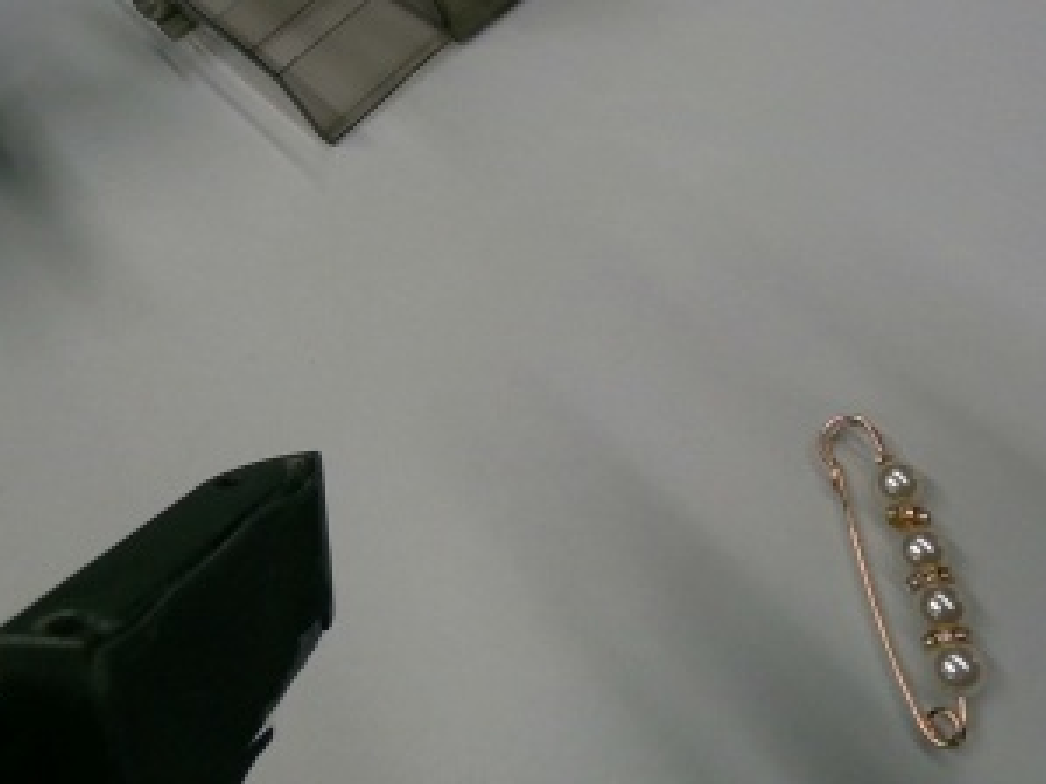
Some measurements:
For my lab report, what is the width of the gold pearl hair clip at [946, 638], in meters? 0.019 meters.
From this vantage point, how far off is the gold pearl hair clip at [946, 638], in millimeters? 158 millimeters.
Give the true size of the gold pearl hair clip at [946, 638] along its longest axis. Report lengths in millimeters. 74 millimeters.
